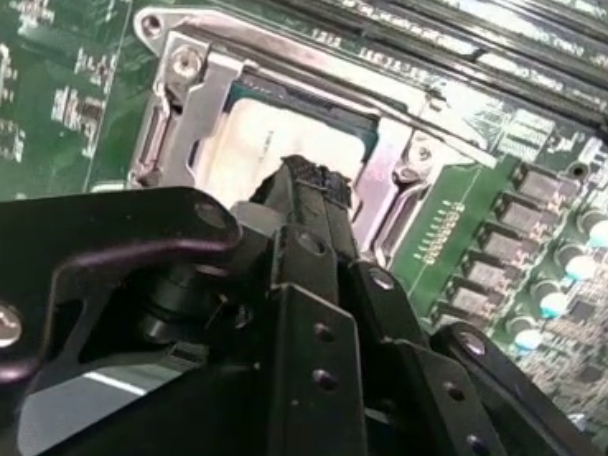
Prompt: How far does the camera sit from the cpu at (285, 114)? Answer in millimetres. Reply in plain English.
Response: Relative to the camera, the cpu at (285, 114) sits at a depth of 177 mm.

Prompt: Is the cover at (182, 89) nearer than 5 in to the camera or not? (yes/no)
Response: no

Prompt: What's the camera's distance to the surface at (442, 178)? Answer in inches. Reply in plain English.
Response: The depth of the surface at (442, 178) is 7.6 in.

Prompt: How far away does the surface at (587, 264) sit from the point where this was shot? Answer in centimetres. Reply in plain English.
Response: In this image, the depth of the surface at (587, 264) is roughly 19.6 cm.

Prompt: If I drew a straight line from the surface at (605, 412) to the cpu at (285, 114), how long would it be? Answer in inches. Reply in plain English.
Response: The actual distance between the surface at (605, 412) and the cpu at (285, 114) is close to 6.1 in.

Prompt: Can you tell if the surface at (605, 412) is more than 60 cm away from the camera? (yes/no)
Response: no

